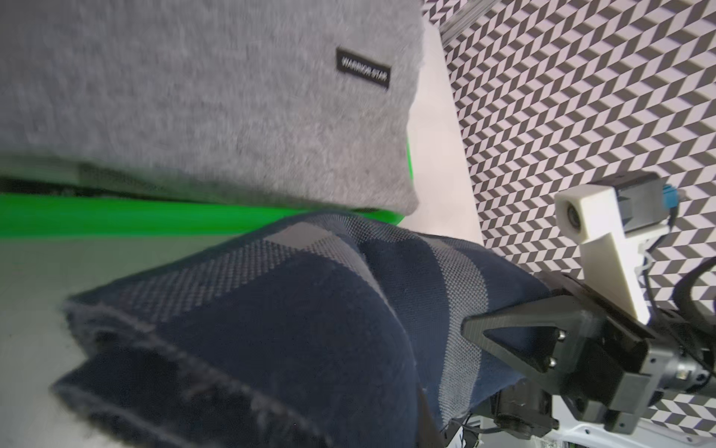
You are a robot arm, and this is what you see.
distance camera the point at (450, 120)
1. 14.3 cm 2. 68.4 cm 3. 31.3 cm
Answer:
2
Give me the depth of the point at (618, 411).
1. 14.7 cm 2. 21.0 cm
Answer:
1
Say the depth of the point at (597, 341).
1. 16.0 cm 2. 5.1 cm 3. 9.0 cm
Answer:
1
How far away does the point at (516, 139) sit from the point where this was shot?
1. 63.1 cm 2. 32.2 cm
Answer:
1
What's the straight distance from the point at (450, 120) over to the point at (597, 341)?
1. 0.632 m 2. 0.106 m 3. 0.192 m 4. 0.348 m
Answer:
1
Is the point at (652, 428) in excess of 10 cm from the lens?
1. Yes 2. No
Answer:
1
